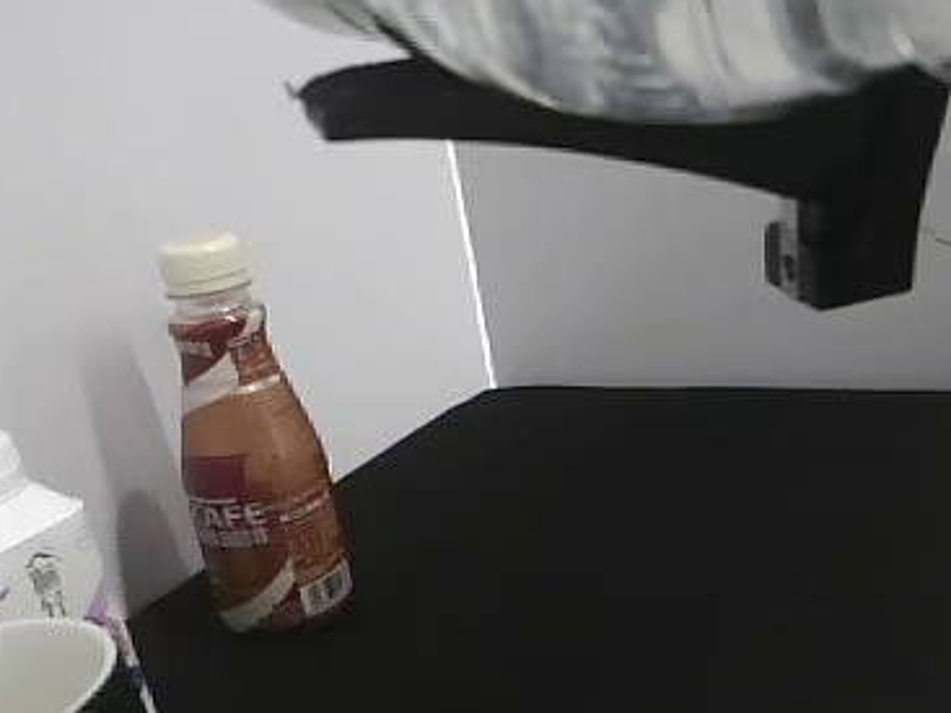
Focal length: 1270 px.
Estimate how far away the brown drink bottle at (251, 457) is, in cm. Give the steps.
True size ≈ 15.5 cm
Edge pixels: (198, 241), (294, 626)
Size in pixels = √((294 − 198)² + (626 − 241)²) = 397 px
Depth = focal length × true size / size in pixels = 1270 × 15.5 / 397 = 49.6 cm
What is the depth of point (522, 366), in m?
0.812
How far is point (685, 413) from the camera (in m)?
0.713
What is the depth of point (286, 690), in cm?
48.1
